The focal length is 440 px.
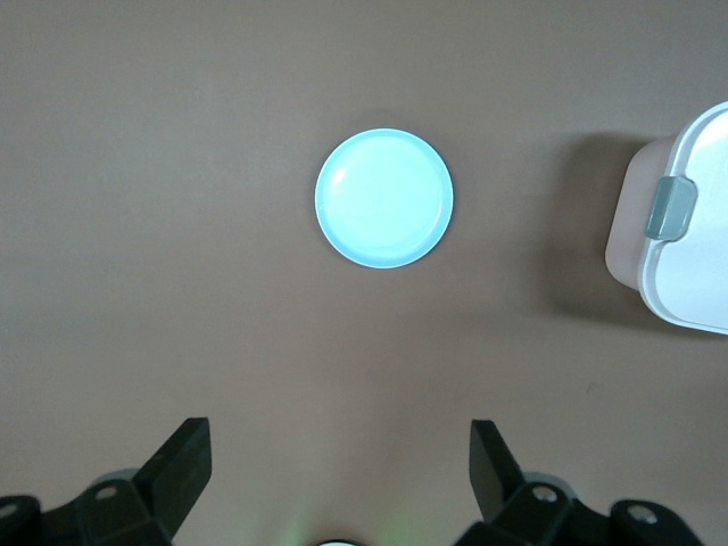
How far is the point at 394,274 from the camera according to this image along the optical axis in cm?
63.1

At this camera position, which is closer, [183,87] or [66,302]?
[183,87]

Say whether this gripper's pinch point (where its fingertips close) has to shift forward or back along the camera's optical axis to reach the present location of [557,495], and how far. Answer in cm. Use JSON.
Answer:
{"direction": "back", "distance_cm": 6.1}

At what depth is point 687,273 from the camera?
18.17 inches

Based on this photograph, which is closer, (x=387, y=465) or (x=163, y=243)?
(x=163, y=243)

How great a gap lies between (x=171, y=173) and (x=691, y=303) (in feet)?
2.17

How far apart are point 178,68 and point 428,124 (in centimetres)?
34.5

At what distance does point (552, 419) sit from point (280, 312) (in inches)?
17.31

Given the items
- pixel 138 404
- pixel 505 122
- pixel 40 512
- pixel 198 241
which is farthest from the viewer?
pixel 138 404

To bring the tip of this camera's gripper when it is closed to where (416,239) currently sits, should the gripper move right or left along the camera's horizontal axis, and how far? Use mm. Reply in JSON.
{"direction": "right", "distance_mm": 79}

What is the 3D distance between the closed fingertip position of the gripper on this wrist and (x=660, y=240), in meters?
0.45

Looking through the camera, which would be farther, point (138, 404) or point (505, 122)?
point (138, 404)

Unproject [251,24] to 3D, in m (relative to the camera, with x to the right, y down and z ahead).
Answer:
(-0.152, -0.334, 0.576)

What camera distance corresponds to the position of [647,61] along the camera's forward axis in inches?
22.45

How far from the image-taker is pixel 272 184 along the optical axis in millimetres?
613

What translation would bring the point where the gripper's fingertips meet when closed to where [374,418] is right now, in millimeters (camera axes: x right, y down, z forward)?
(21, 152, 508)

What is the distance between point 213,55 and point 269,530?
0.72 meters

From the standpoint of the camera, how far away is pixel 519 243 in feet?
2.03

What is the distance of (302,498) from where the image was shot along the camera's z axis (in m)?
0.70

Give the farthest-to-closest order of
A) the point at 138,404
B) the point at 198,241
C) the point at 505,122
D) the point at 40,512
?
the point at 138,404 > the point at 198,241 > the point at 505,122 > the point at 40,512

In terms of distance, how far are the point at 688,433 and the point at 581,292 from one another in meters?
0.28

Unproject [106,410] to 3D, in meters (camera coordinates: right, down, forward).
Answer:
(-0.408, 0.207, 0.684)

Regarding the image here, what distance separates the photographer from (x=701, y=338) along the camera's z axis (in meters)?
0.64

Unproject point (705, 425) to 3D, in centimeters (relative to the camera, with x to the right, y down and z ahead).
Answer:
(51.0, 22.3, 65.9)

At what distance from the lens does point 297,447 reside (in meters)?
0.69

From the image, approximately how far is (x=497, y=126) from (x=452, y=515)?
595 millimetres

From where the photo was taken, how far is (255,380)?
2.188 ft
